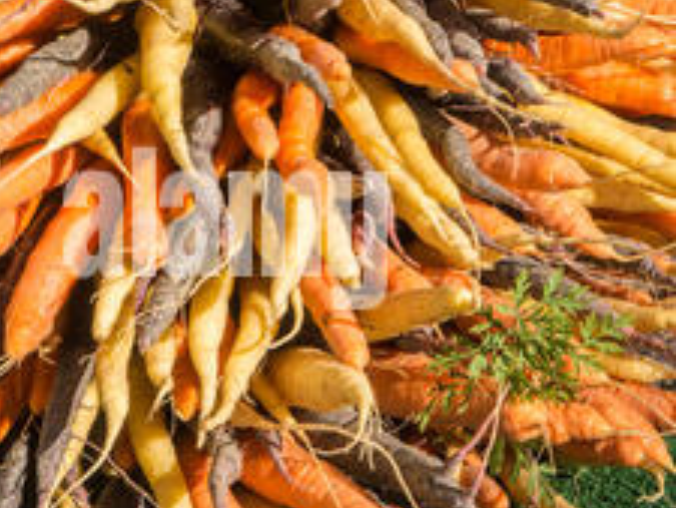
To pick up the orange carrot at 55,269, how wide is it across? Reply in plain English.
The orange carrot at 55,269 is roughly 1.1 inches across.
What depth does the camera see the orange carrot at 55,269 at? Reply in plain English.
In camera coordinates, the orange carrot at 55,269 has a depth of 37.7 inches.
